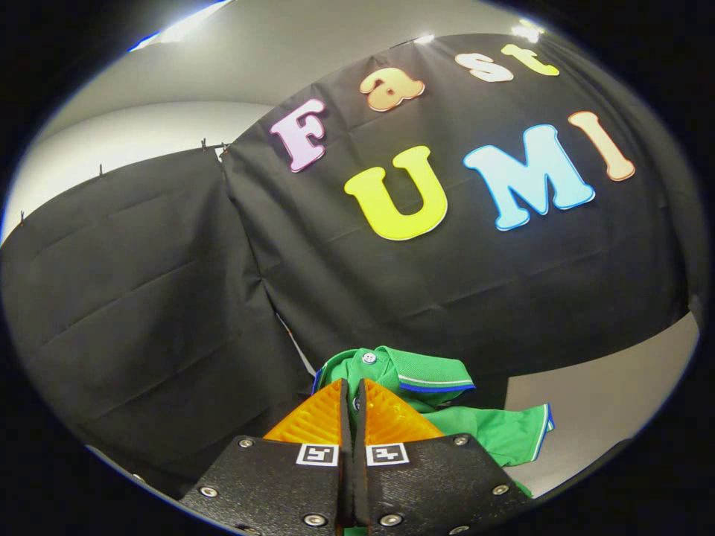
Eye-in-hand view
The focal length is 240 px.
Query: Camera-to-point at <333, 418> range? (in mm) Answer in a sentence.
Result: The estimated depth of the point at <333, 418> from the camera is 92mm.
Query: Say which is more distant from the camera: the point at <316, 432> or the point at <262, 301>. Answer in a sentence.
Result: Of the point at <316, 432> and the point at <262, 301>, the more remote from the camera is the point at <262, 301>.
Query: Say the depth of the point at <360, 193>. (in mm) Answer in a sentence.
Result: The range from the camera to the point at <360, 193> is 813mm.
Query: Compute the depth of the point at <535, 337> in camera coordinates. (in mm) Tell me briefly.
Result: The depth of the point at <535, 337> is 656mm.
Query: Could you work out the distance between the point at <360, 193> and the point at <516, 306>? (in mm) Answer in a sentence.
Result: The distance of the point at <360, 193> from the point at <516, 306> is about 688mm.
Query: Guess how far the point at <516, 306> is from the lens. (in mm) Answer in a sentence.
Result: The camera sees the point at <516, 306> at a depth of 676mm.
